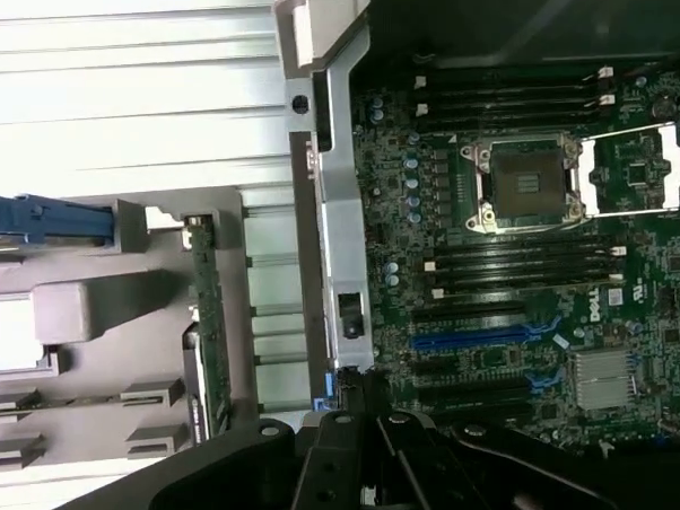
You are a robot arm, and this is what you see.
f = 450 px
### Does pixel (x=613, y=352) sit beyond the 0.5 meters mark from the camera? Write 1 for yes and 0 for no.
0

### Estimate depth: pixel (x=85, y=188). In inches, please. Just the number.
13.6

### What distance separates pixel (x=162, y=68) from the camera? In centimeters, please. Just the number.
34.5

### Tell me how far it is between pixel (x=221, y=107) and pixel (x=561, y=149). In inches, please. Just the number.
10.5

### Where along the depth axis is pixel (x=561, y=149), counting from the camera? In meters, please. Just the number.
0.343

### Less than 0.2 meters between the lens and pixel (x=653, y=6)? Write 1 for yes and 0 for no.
0

